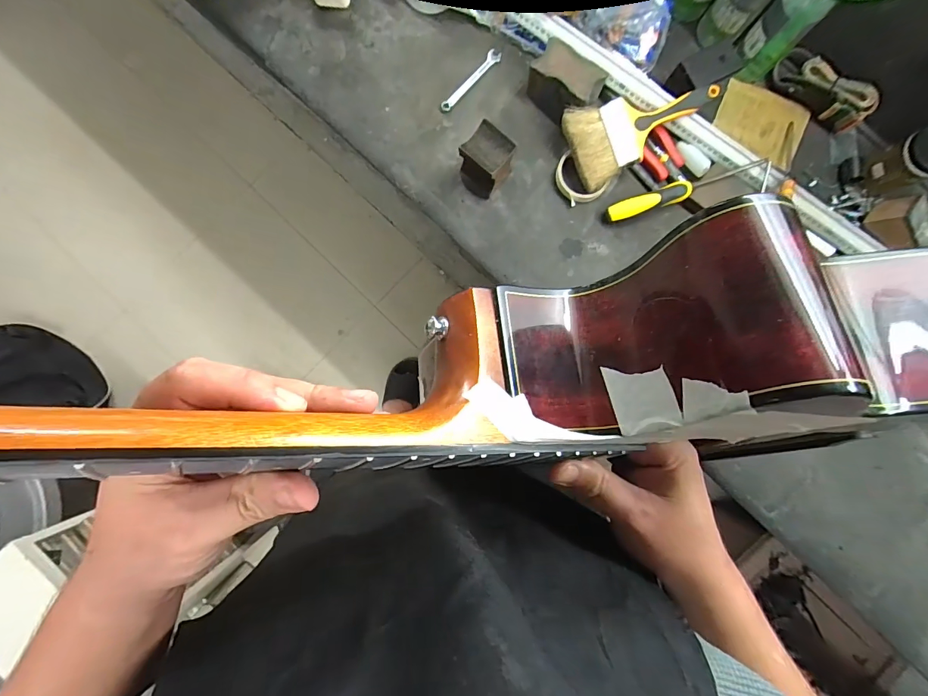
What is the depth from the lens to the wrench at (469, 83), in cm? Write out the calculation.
Opposite edges: (440, 110), (499, 51)
Actual size across the line of sight ≈ 13.7 cm
Size in pixels = sqrt((499 - 440)^2 + (110 - 51)^2) = 83 px
Focal length ≈ 420 px
Distance = focal length * actual size / size in pixels = 420 * 13.7 / 83 = 69.3 cm
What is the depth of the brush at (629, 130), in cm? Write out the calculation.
Opposite edges: (561, 124), (721, 88)
Actual size across the line of sight ≈ 24.8 cm
Size in pixels = sqrt((721 - 561)^2 + (124 - 88)^2) = 164 px
Distance = focal length * actual size / size in pixels = 420 * 24.8 / 164 = 63.5 cm
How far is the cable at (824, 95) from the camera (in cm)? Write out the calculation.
Opposite edges: (779, 60), (866, 118)
Actual size across the line of sight ≈ 16.6 cm
Size in pixels = sqrt((866 - 779)^2 + (118 - 60)^2) = 105 px
Distance = focal length * actual size / size in pixels = 420 * 16.6 / 105 = 66.4 cm
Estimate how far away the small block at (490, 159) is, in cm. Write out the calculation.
Opposite edges: (509, 138), (466, 188)
Actual size across the line of sight ≈ 10.1 cm
Size in pixels = sqrt((509 - 466)^2 + (188 - 138)^2) = 66 px
Distance = focal length * actual size / size in pixels = 420 * 10.1 / 66 = 64.3 cm
